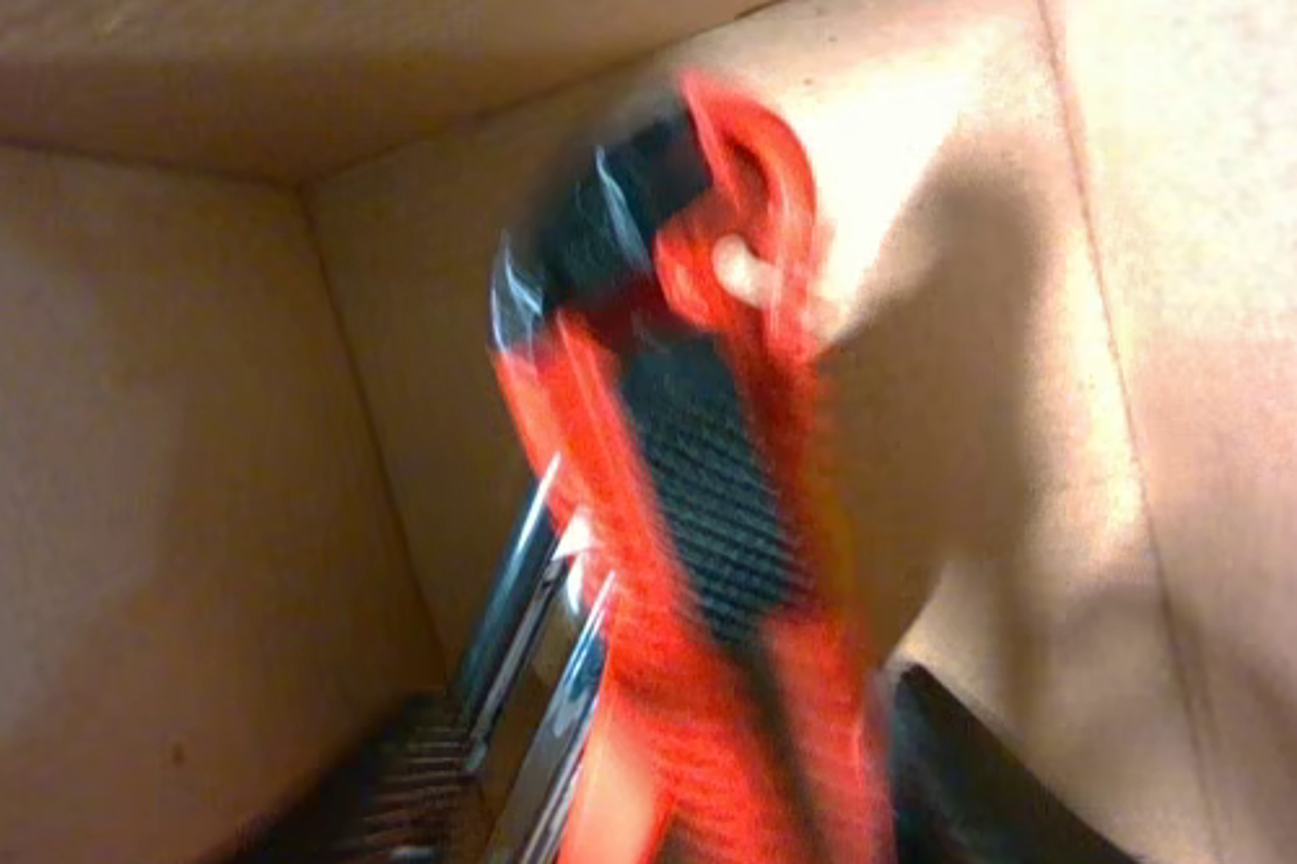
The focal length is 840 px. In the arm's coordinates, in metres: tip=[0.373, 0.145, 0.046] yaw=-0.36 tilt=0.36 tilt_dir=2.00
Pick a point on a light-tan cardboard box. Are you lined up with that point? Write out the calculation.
Light-tan cardboard box: at (175, 182)
Spot straight below the gripper: (731, 580)
Gap right in the picture ≈ -0.086 m
Gap up in the picture ≈ 0.068 m
Picture right, in the arm's axes = (cos(yaw), sin(yaw)) = (cos(-0.36), sin(-0.36)) = (0.936, -0.352)
Picture up, in the arm's axes = (-sin(yaw), cos(yaw)) = (0.352, 0.936)
Move = gap right · picture right + gap up · picture up = -0.086 · (0.936, -0.352) + 0.068 · (0.352, 0.936) = (-0.057, 0.094) m
Goal = tip + move = (0.373, 0.145) + (-0.057, 0.094) = (0.316, 0.239) m
Length of the move = √((-0.057)² + 0.094²) = 0.110 m
Lined up (within 0.02 m)? 0.110 ≥ 0.02, so no
